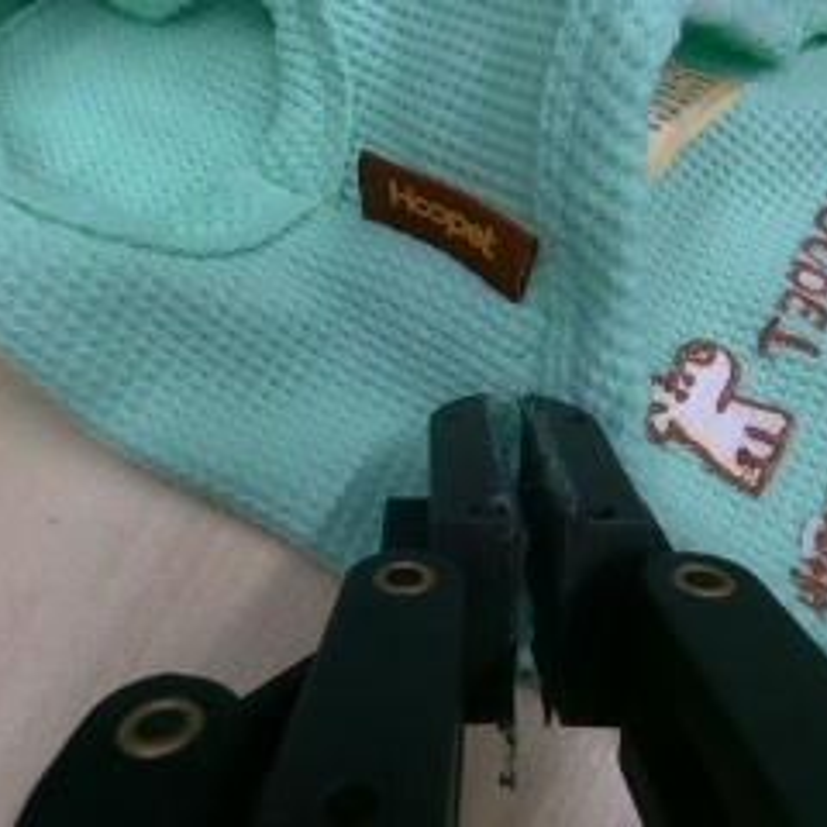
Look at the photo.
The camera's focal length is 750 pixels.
Query: what depth is the green cloth at column 87, row 160 at
Result: 0.105 m
Query: Check the length of the brown neck label at column 418, row 205.
Result: 0.028 m
